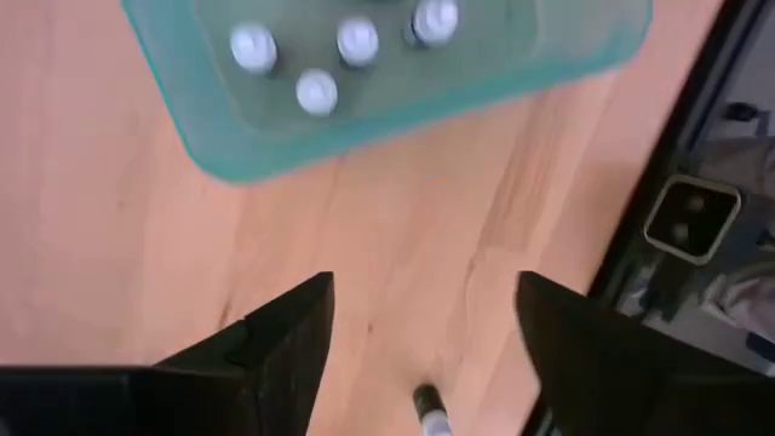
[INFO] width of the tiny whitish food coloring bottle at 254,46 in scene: 2 centimeters
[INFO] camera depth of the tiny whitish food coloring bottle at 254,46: 16 centimeters
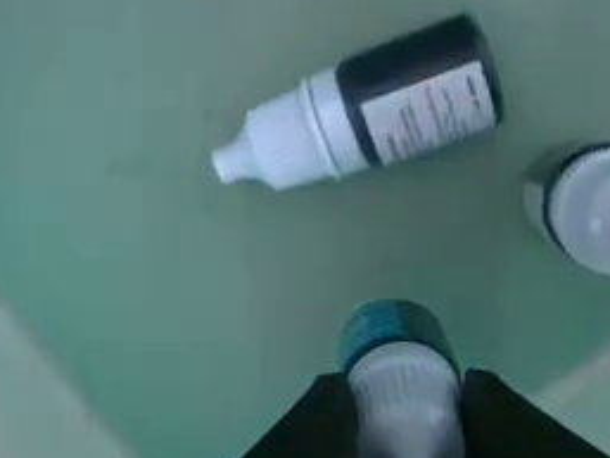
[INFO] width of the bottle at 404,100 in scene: 2 centimeters
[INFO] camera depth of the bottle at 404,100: 13 centimeters
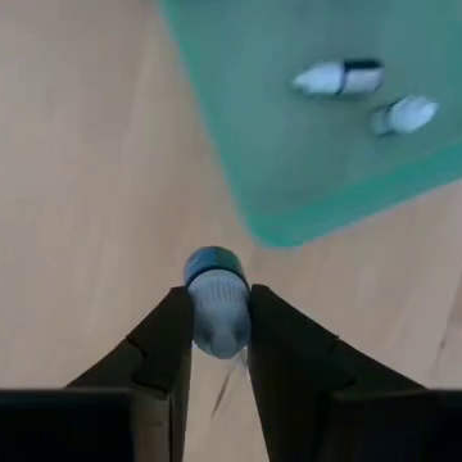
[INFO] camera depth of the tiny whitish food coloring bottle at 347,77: 24 centimeters
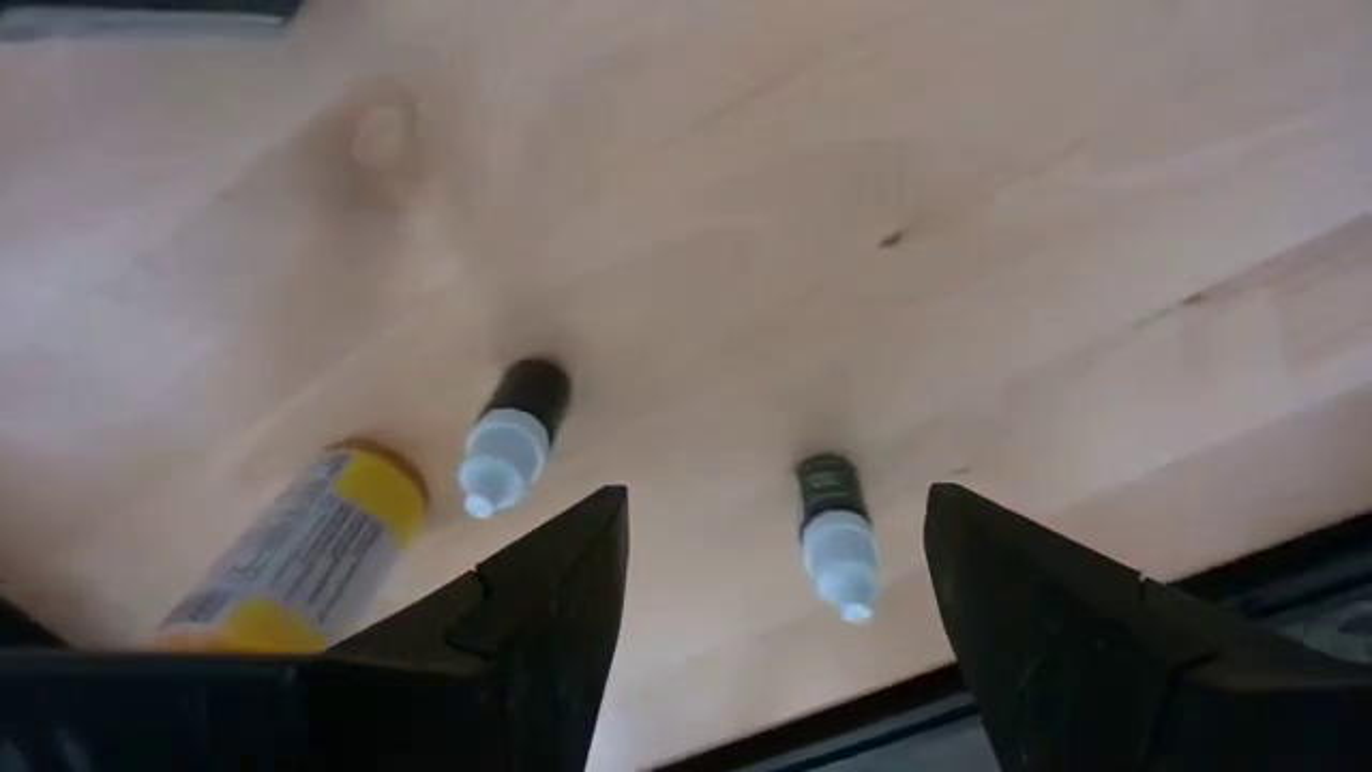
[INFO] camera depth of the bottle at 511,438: 15 centimeters
